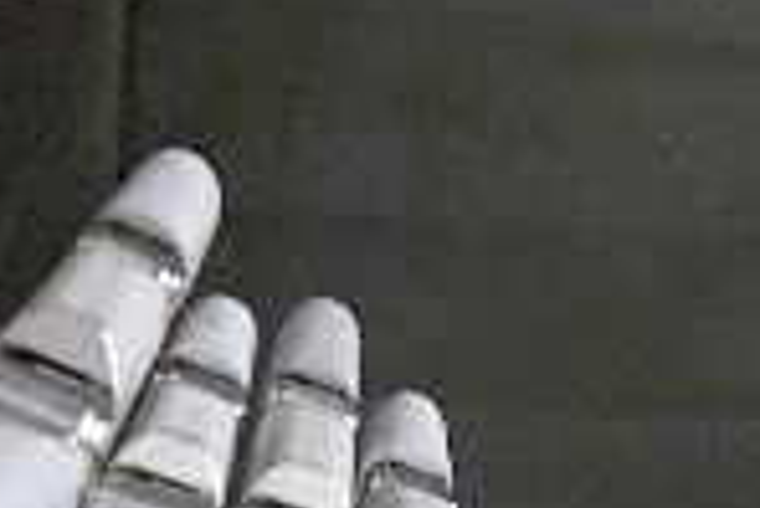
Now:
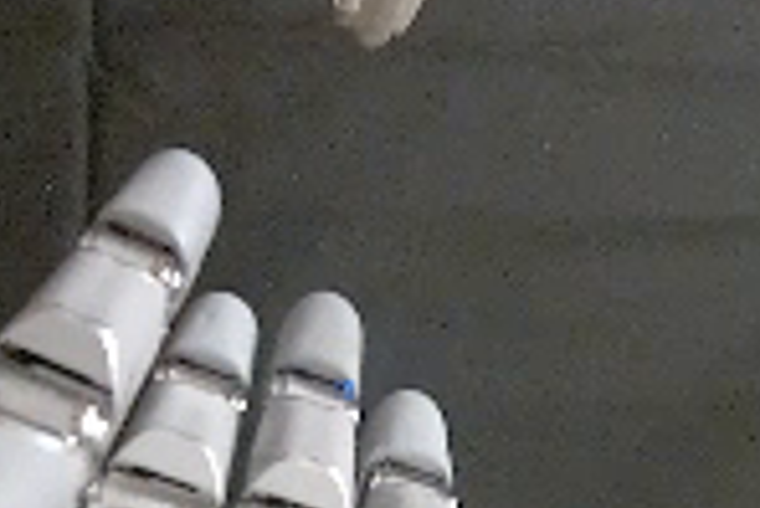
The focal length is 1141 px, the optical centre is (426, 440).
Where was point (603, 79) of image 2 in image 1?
out of view
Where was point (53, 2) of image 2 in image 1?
out of view
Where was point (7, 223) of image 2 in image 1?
out of view
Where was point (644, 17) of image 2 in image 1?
out of view
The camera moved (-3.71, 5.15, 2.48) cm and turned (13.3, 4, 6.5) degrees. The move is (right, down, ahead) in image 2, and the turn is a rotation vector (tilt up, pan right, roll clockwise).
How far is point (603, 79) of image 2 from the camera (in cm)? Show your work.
Match in image 1: out of view, so can't triangulate
Estimated depth ≈ 66.3 cm
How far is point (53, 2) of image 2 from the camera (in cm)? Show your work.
Match in image 1: out of view, so can't triangulate
Estimated depth ≈ 59.8 cm
